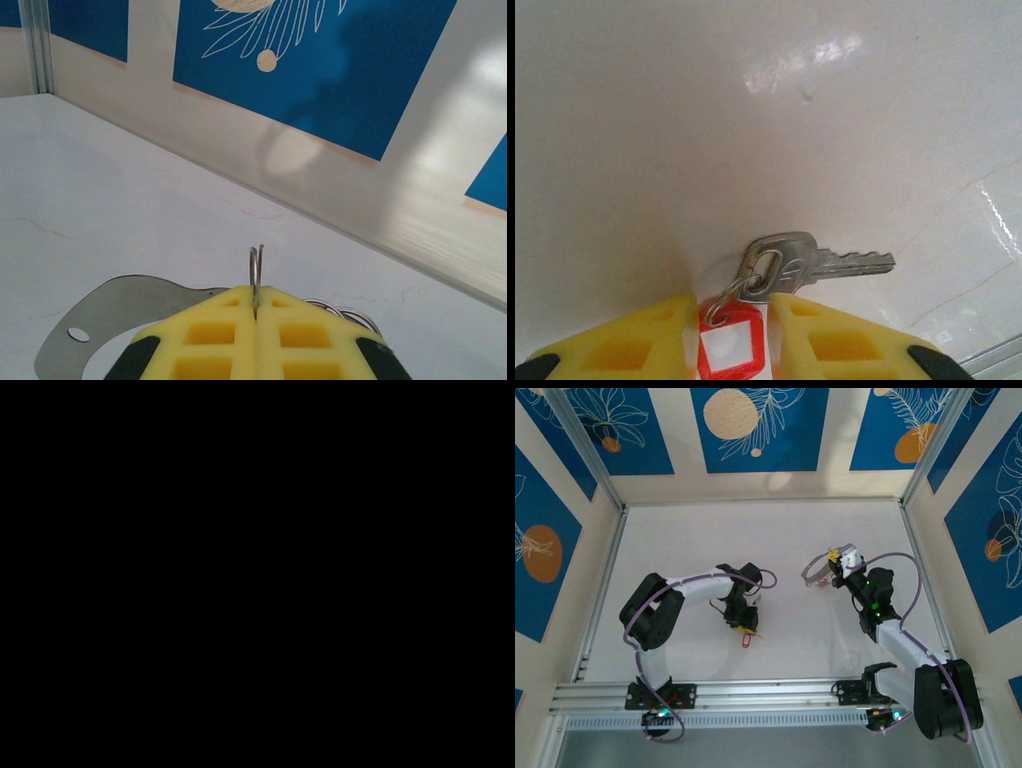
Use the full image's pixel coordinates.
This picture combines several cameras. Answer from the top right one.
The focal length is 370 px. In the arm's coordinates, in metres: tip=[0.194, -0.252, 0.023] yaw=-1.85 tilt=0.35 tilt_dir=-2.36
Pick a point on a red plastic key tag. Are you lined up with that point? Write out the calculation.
Red plastic key tag: pixel (731, 351)
Going straight down, the gripper lands at: (726, 294)
Offset right in the image ≈ 0.002 m
Offset up in the image ≈ -0.031 m
Image right, in the arm's axes = (cos(yaw), sin(yaw)) = (cos(-1.85), sin(-1.85)) = (-0.276, -0.961)
Image up, in the arm's axes = (-sin(yaw), cos(yaw)) = (0.961, -0.276)
Move = offset right × image right + offset up × image up = 0.002 × (-0.276, -0.961) + (-0.031) × (0.961, -0.276) = (-0.030, 0.007) m
Goal = tip + move = (0.194, -0.252) + (-0.030, 0.007) = (0.164, -0.245) m
Distance to move = √((-0.030)² + 0.007²) = 0.031 m
Lined up (within 0.02 m)? 0.031 ≥ 0.02, so no
